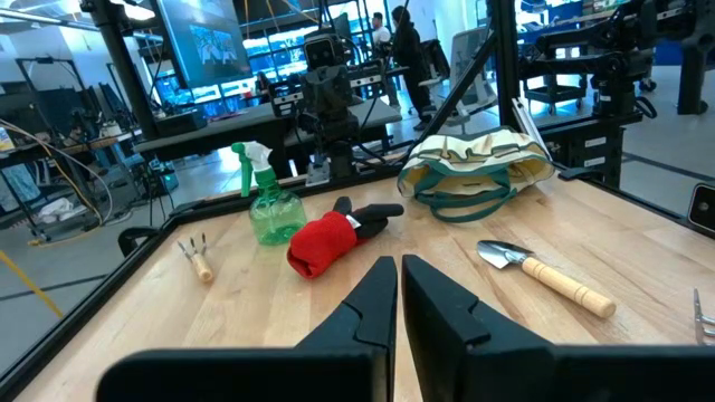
<question>Which way must the camera pan, right or left, for the pale wooden handle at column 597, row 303 to arrive at the middle of the frame?</question>
<answer>right</answer>
<question>Which word, left or right, makes 'the pale wooden handle is not to the ___ of the gripper' false from the camera's view?</question>
<answer>right</answer>
<question>To shove the wooden-handled trowel toward the middle of the image, which side of it do you press on, right or left?</question>
<answer>right</answer>
